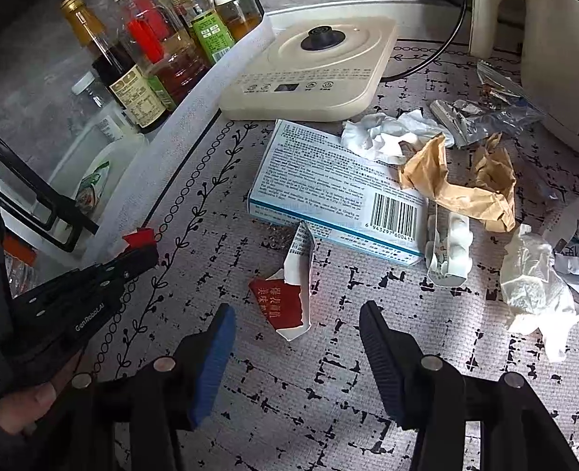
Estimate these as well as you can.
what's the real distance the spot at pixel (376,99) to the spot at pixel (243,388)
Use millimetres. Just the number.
273
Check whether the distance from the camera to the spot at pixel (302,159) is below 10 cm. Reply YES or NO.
NO
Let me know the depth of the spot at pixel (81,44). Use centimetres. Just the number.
25.5
